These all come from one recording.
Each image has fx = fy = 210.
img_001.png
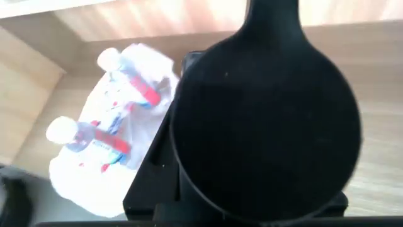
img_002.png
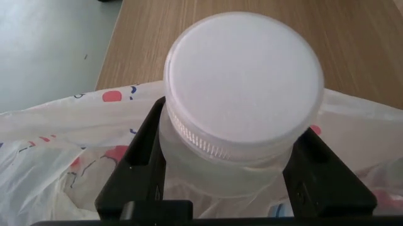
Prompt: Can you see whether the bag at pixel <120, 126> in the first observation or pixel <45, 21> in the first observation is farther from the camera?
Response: pixel <45, 21> in the first observation

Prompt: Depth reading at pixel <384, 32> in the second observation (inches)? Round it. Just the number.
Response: 12

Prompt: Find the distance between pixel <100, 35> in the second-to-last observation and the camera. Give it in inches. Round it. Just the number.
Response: 29

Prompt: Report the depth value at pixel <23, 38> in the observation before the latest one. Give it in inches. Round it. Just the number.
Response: 24

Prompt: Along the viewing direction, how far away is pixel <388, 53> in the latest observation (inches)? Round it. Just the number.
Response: 12

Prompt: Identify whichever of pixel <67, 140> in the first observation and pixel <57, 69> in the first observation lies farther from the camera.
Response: pixel <57, 69> in the first observation

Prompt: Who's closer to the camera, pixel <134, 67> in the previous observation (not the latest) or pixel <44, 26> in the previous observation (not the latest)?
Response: pixel <134, 67> in the previous observation (not the latest)

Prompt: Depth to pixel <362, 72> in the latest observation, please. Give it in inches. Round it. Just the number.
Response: 11

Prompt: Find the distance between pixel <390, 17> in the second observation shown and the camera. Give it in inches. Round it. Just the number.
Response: 13

